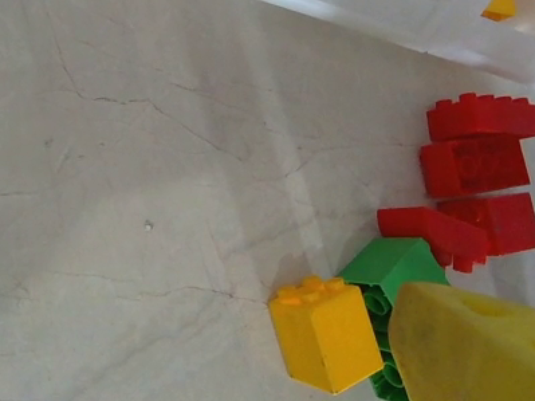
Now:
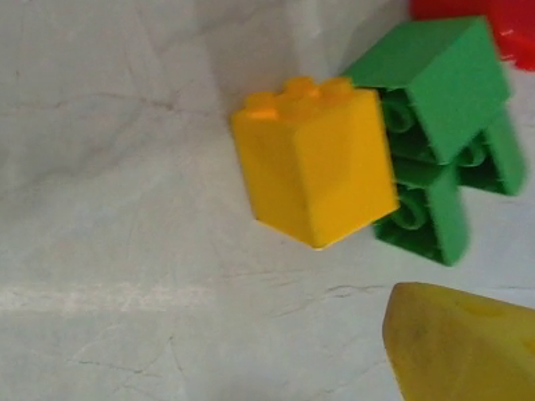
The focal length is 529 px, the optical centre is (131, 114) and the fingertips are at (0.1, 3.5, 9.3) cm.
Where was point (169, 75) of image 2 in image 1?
[230, 275]
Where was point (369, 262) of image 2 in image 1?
out of view
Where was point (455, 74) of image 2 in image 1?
[410, 275]
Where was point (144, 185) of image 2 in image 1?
[216, 349]
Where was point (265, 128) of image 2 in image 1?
[292, 310]
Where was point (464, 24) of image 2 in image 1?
[413, 241]
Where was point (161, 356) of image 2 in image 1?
out of view
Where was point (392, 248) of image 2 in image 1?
out of view
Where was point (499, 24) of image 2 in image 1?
[435, 241]
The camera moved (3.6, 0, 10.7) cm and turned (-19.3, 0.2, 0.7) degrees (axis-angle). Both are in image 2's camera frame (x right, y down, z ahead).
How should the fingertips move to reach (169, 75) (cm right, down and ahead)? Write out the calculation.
Match in image 1: (230, 275)
Lens distortion: small
Without the rotation = (230, 275) rotated by (19.3, -0.2, -0.7) degrees = (225, 91)
Disparity in x = 225 − 169 = 56 px
Pixels from centre = 225 − 131 = 94 px
Depth = (focal length × move right − pixels from centre × move ahead) ÷ disparity = (529 × 3.6 − 94 × 10.7) ÷ 56 = (1904.4 − 1005.8) ÷ 56 = 898.6 ÷ 56 = 16.0 cm
Right of the camera = (x − centre x) × depth ÷ focal length = (169 − 131) × 16.0 ÷ 529 = 1.1 cm
Down from the camera = (y − centre y) × depth ÷ focal length = (75 − 114) × 16.0 ÷ 529 = -1.2 cm
Offset = (right, down, depth) − fingertips = (1.1, -1.2, 16.0) − (0.1, 3.5, 9.3) = (1.0, -4.7, 6.7) cm
Is that point where the fingertips would close? no
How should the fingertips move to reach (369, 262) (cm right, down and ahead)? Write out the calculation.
Match in image 1: out of view, so can't triangulate
Estimated depth ≈ 20.0 cm
Right of the camera = (x − centre x) × depth ÷ focal length = (369 − 131) × 20.0 ÷ 529 = 9.0 cm
Down from the camera = (y − centre y) × depth ÷ focal length = (262 − 114) × 20.0 ÷ 529 = 5.6 cm
Offset = (right, down, depth) − fingertips = (9.0, 5.6, 20.0) − (0.1, 3.5, 9.3) = (8.9, 2.1, 10.7) cm
Is that point where the fingertips would close? no
